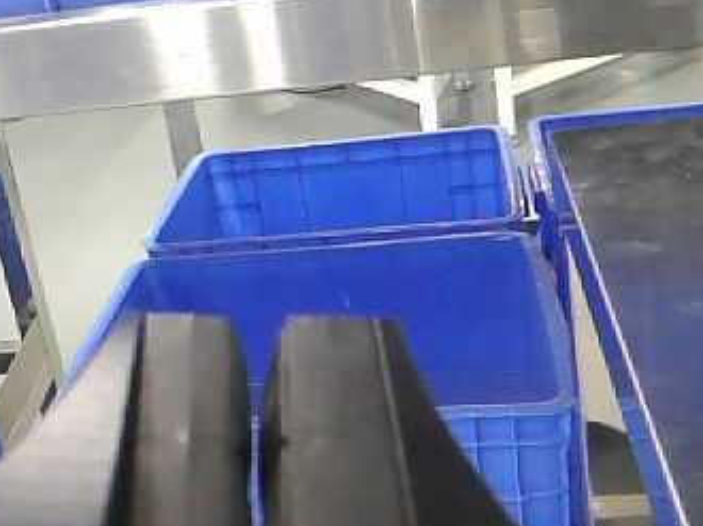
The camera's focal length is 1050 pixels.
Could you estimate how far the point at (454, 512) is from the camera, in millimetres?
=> Approximately 87 millimetres.
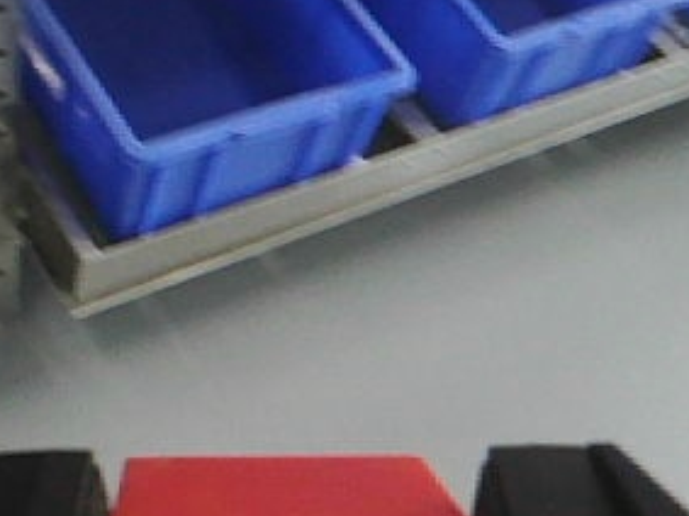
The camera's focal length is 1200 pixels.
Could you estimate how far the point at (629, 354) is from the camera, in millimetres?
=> Approximately 1580 millimetres.
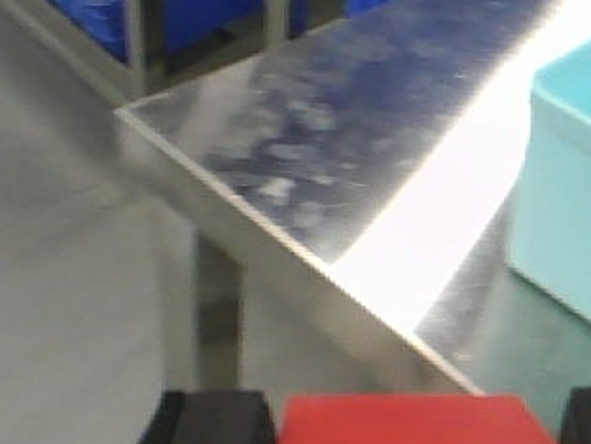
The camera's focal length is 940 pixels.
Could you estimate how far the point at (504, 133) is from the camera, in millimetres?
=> Approximately 510 millimetres.
